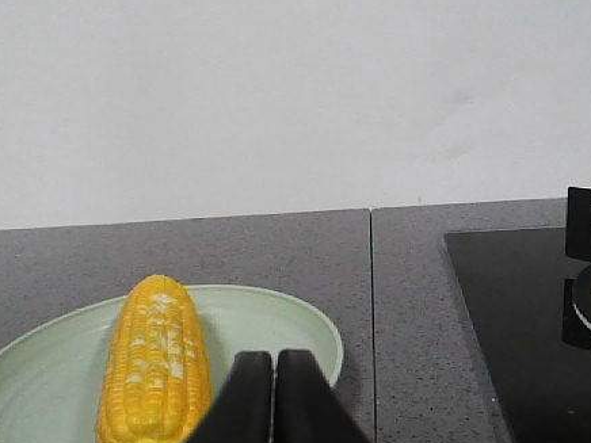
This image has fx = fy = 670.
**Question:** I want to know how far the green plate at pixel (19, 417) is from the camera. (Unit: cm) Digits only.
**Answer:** 35.0

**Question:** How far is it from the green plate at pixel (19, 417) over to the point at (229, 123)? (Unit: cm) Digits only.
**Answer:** 35.2

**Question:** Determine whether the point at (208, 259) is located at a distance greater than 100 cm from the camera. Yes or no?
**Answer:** No

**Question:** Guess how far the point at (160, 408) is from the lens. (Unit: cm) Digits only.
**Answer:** 28.5

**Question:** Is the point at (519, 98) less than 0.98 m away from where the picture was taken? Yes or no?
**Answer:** Yes

